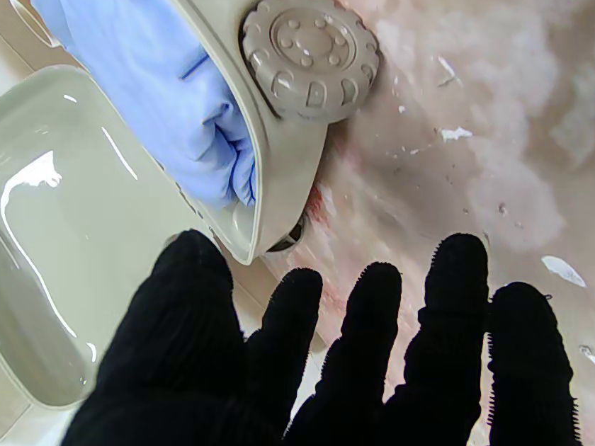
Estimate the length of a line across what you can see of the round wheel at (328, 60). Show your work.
Real size ≈ 5.7 cm
Edge pixels: (241, 49), (379, 67)
Size in pixels = √((379 - 241)² + (67 - 49)²) = 139 px
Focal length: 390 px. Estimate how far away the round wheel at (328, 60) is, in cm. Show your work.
Distance = focal length · real size / size in pixels = 390 · 5.7 / 139 = 16.0 cm
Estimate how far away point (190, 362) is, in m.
0.062
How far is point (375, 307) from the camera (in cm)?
13.7
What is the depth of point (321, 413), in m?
0.112
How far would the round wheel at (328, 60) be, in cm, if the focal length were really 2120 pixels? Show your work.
Distance = focal length · real size / size in pixels = 2120 · 5.7 / 139 = 86.9 cm
